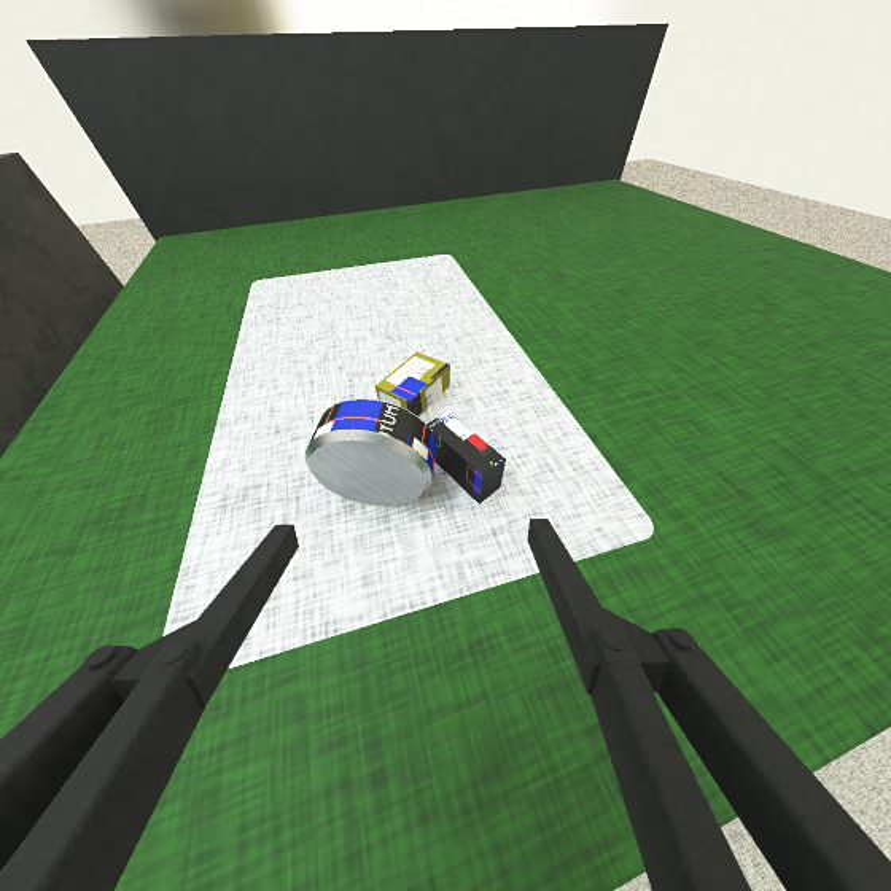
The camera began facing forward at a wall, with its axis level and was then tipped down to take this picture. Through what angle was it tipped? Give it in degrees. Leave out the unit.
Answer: 51
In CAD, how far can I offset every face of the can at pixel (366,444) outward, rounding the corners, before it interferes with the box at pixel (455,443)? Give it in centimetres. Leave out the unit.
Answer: 0.8
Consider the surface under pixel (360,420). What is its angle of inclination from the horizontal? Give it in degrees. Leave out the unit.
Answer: 2
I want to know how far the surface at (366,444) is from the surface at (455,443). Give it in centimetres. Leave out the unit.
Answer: 7.2
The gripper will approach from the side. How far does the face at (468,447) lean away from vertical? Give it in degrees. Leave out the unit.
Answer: 89
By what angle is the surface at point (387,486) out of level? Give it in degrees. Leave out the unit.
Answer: 90
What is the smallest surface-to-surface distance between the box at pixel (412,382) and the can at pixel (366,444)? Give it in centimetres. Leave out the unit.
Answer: 5.5
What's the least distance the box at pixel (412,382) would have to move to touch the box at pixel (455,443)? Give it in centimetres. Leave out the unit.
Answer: 4.0
